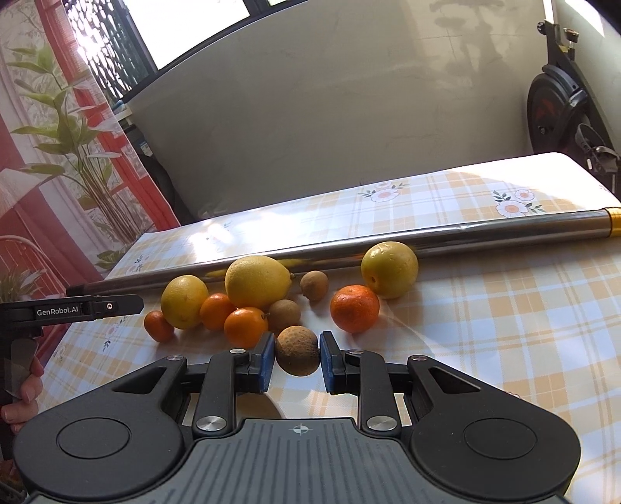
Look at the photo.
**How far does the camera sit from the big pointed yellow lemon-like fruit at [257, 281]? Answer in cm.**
25.7 cm

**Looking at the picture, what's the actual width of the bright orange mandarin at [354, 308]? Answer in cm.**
3.9 cm

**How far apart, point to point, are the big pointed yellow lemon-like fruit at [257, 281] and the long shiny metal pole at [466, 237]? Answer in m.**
0.192 m

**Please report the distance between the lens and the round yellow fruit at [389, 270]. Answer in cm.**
21.7 cm

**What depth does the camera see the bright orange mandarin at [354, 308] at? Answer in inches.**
8.3 in

